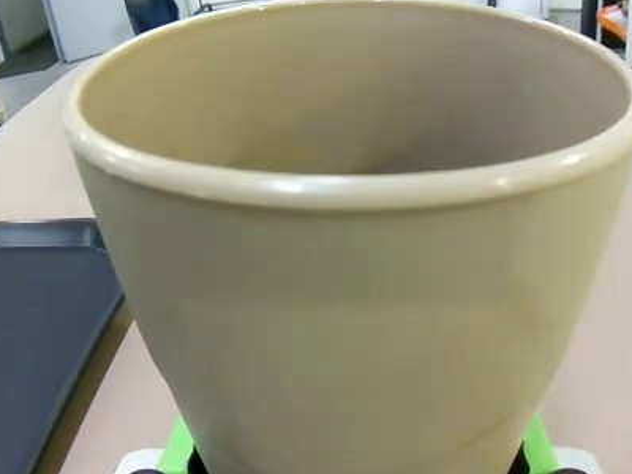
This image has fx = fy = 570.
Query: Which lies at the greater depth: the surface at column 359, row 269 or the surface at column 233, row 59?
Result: the surface at column 233, row 59
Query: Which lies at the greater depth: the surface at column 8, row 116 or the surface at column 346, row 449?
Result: the surface at column 8, row 116
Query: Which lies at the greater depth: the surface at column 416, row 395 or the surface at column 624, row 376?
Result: the surface at column 624, row 376
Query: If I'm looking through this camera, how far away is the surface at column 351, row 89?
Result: 0.119 metres
